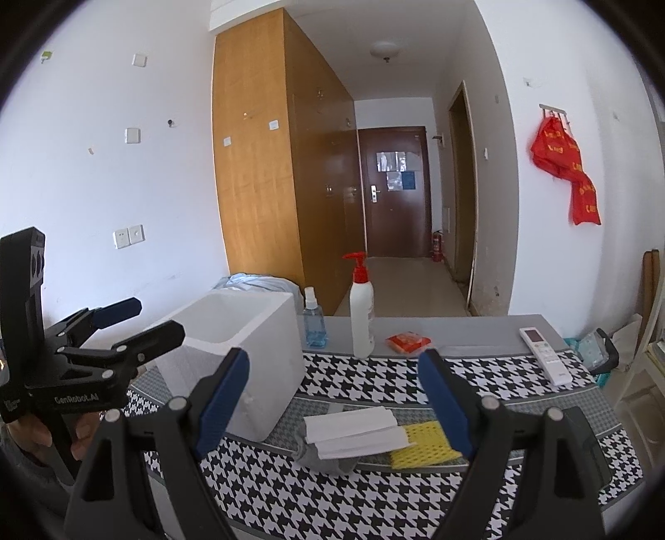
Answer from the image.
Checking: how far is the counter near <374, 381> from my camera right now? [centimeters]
It's about 38.8 centimetres away.
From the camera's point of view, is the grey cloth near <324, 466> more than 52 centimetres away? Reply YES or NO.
NO
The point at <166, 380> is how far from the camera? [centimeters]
About 29.7 centimetres.
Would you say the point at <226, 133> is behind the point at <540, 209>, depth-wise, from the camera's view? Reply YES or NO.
YES
